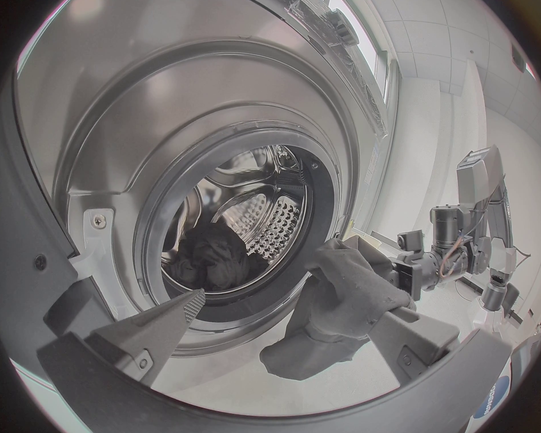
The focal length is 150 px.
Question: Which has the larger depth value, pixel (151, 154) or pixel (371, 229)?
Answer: Pixel (371, 229) sits farther back.

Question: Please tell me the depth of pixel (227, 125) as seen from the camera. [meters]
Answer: About 0.10 metres.

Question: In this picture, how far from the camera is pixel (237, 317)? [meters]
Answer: Depth: 0.23 metres.

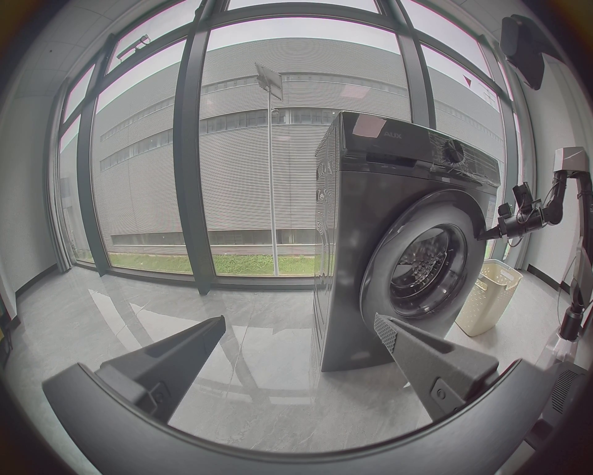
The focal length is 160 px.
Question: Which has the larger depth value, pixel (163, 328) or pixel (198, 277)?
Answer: Pixel (198, 277) sits farther back.

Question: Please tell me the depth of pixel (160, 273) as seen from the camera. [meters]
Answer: About 1.14 metres.

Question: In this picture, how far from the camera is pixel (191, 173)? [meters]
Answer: Depth: 0.82 metres.

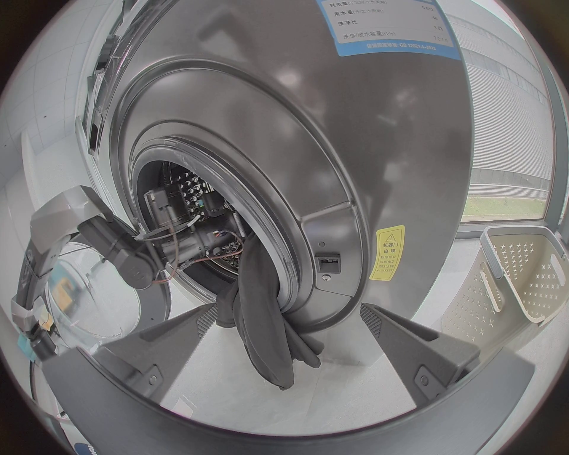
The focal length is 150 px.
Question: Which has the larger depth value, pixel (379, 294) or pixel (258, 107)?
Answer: Pixel (379, 294) sits farther back.

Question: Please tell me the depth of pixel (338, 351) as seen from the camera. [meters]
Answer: About 0.27 metres.

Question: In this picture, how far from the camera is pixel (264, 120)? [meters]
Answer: Depth: 0.08 metres.

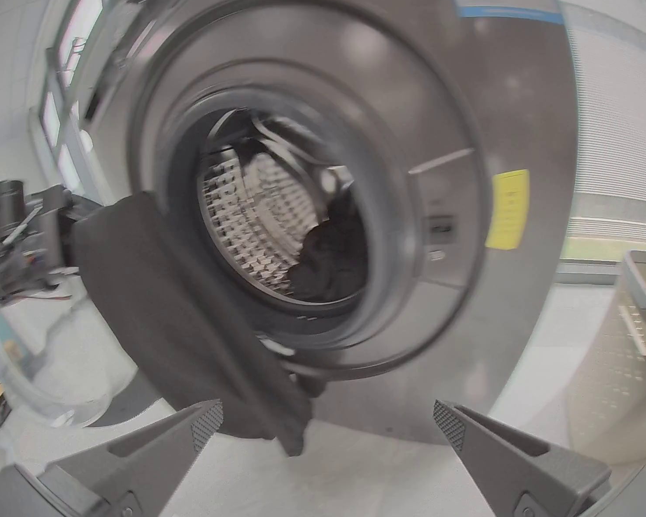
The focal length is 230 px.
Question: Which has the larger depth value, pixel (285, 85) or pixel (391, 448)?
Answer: Pixel (391, 448) sits farther back.

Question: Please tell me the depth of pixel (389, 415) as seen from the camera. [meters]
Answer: About 0.33 metres.

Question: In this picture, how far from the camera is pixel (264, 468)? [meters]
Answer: Depth: 0.39 metres.

